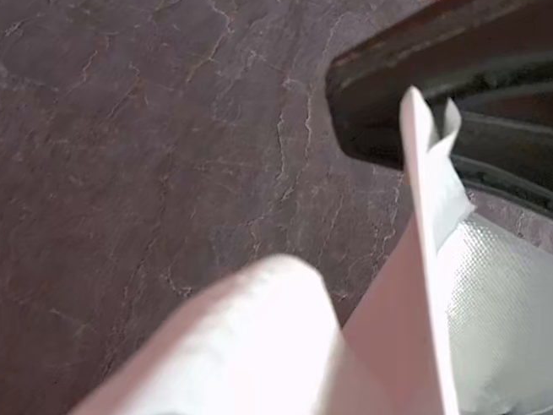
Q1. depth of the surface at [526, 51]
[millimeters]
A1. About 89 mm.

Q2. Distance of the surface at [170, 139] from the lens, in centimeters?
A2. Depth: 48.3 cm.

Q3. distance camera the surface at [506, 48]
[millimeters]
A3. Looks like 92 mm.

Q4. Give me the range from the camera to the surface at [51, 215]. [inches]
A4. It's roughly 17.6 in from the lens.

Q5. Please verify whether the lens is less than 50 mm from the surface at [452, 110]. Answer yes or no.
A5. No.

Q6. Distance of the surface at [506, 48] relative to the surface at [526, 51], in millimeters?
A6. About 4 mm, straight-line.

